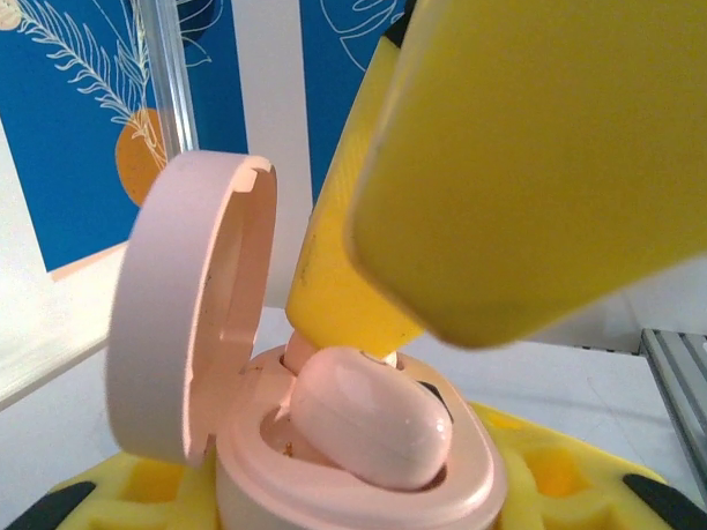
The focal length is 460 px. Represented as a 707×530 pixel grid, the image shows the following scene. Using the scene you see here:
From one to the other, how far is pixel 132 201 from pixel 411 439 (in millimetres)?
746

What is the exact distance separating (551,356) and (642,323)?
164mm

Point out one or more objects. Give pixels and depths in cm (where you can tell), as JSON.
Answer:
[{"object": "pink charging case", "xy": [362, 494]}, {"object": "pink earbud", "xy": [369, 418], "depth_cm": 5.9}]

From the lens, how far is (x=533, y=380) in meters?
0.534

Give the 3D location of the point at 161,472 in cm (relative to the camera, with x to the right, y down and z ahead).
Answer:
(-2.8, 3.1, 6.6)

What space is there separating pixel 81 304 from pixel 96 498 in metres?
0.668

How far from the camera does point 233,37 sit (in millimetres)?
690

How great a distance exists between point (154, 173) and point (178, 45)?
208 millimetres

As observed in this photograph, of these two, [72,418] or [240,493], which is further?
[72,418]

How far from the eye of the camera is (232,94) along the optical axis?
2.372 feet

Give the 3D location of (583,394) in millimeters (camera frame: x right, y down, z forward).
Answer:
(257, 144, 505)

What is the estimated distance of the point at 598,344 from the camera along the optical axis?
0.660 metres

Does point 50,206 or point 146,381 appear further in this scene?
point 50,206

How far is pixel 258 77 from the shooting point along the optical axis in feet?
2.293

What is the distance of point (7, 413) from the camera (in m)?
0.512

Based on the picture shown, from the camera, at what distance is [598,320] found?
2.128 ft

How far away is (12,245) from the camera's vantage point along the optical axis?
535 mm

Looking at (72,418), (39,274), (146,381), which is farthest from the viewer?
(39,274)
